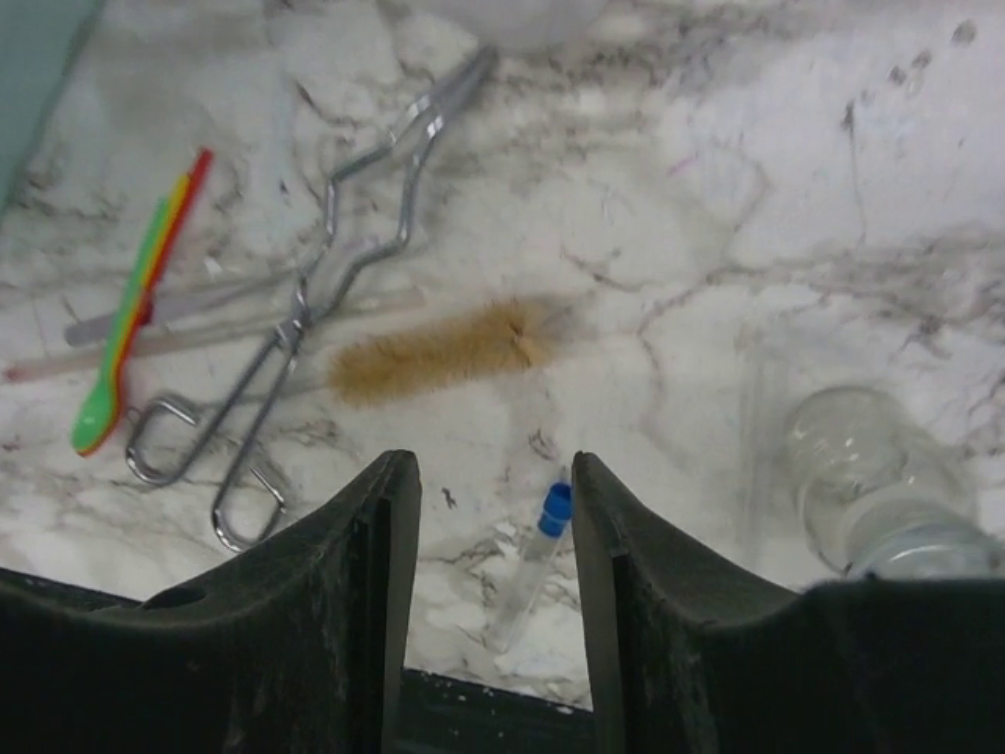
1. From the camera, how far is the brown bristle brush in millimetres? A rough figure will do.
254 mm
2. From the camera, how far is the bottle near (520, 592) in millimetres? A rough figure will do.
287 mm
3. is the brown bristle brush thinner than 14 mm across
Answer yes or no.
no
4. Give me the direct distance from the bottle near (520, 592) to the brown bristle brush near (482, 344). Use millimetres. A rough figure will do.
109 mm
